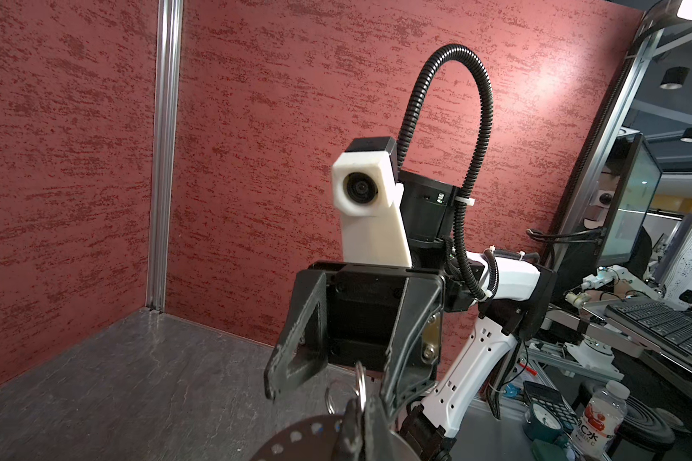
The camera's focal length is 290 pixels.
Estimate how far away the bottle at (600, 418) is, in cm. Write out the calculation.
Physical span ≈ 18.0 cm
Edge pixels: (582, 452), (621, 383)
Span in pixels = √((621 − 582)² + (452 − 383)²) = 79 px
Depth = focal length × physical span ÷ span in pixels = 290 × 18.0 ÷ 79 = 66.1 cm
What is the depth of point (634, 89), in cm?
59.6
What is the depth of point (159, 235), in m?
0.795
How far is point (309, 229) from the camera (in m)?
0.770
